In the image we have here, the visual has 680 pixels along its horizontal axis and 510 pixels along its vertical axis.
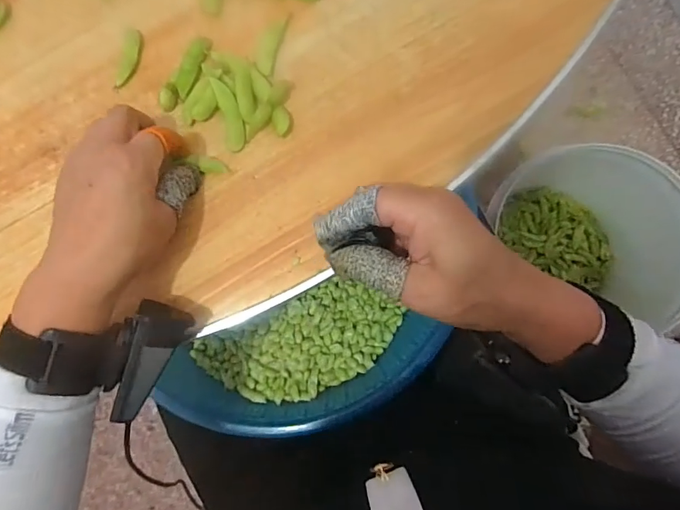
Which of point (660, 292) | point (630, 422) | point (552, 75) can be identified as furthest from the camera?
point (660, 292)

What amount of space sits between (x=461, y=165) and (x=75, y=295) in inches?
10.02

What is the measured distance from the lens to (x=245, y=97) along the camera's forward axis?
32.1 centimetres

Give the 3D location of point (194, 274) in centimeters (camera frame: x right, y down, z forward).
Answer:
(-10.4, 1.4, 31.9)

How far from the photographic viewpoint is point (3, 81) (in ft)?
1.139

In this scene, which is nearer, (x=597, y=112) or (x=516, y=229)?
(x=516, y=229)

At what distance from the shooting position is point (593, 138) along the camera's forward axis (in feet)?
3.628

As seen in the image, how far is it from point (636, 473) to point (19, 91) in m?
0.506

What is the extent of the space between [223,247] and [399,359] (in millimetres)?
234

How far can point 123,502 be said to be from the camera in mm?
1061

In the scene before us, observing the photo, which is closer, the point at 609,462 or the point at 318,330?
the point at 609,462

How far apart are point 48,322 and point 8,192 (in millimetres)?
160

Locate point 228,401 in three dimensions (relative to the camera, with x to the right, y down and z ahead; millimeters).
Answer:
(-121, 158, 486)

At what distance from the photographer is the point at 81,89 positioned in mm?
339

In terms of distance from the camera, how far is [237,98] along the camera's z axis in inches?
12.59

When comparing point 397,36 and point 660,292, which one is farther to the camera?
point 660,292

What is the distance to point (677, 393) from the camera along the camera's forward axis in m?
0.256

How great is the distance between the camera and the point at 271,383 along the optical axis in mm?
492

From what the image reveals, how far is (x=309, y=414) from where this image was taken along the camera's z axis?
0.461 metres

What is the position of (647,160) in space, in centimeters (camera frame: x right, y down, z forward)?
(50.6, -15.7, 76.8)

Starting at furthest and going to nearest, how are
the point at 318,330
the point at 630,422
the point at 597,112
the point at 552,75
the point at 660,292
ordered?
the point at 597,112 > the point at 660,292 > the point at 318,330 > the point at 552,75 > the point at 630,422

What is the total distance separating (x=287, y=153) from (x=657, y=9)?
1.238 meters

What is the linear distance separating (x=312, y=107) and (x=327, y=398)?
0.988 feet
